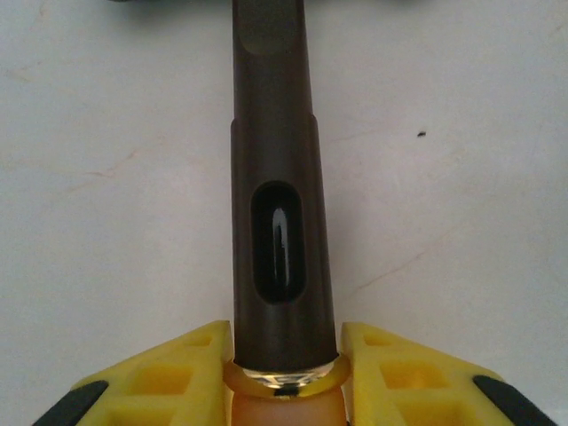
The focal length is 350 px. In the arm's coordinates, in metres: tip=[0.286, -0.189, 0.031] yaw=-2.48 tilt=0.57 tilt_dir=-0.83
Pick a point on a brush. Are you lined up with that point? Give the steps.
Brush: pixel (277, 133)
Where the gripper would land: (290, 342)
Offset right in the picture ≈ -0.002 m
Offset up in the picture ≈ 0.056 m
Picture right, in the arm's axes = (cos(yaw), sin(yaw)) = (cos(-2.48), sin(-2.48)) = (-0.789, -0.614)
Picture up, in the arm's axes = (-sin(yaw), cos(yaw)) = (0.614, -0.789)
Move = offset right · picture right + offset up · picture up = -0.002 · (-0.789, -0.614) + 0.056 · (0.614, -0.789) = (0.036, -0.043) m
Target = tip + move = (0.286, -0.189) + (0.036, -0.043) = (0.322, -0.232) m
Distance to move = √(0.036² + (-0.043)²) = 0.056 m
Lined up (within 0.02 m)? 0.056 ≥ 0.02, so no
